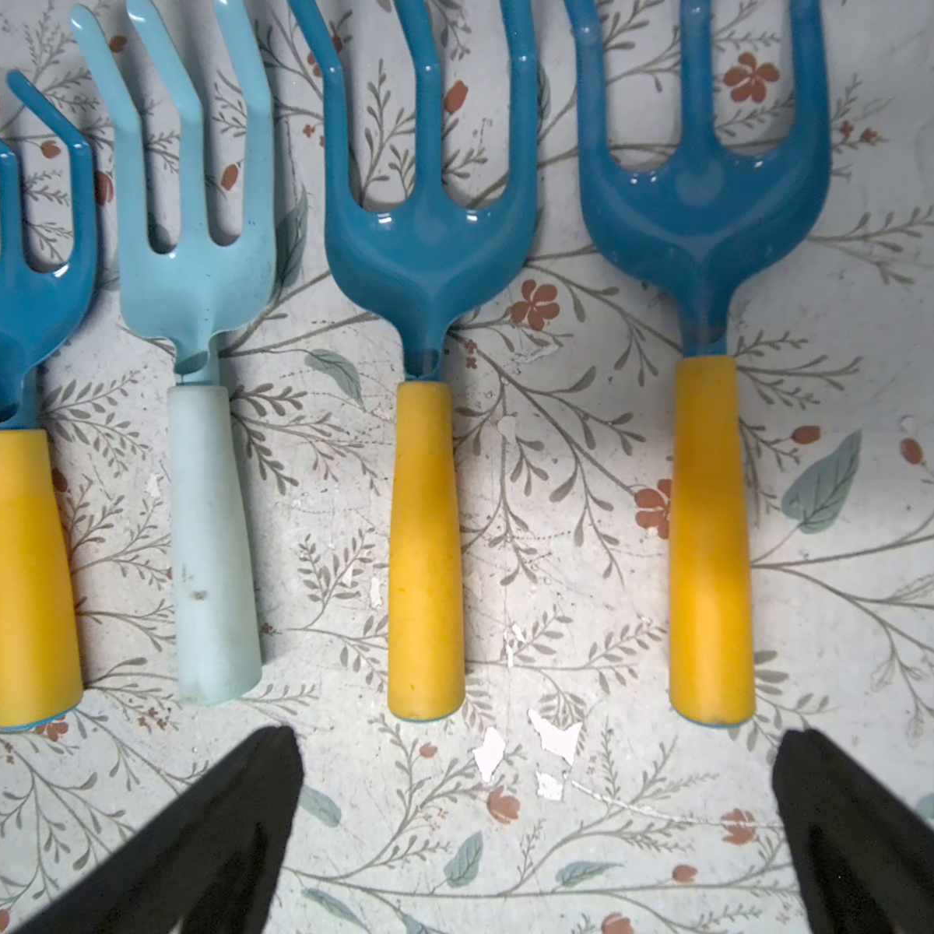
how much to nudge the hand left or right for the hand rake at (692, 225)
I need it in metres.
Close to 0.044m right.
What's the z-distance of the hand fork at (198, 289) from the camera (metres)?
It's 0.187m away.
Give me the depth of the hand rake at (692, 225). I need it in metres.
It's about 0.160m away.
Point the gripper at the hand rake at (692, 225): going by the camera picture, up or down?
In the picture, up.
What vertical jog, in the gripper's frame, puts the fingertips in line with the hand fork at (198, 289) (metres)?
Jog 0.054m up.
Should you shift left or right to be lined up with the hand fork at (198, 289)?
Left, as far as I can tell.
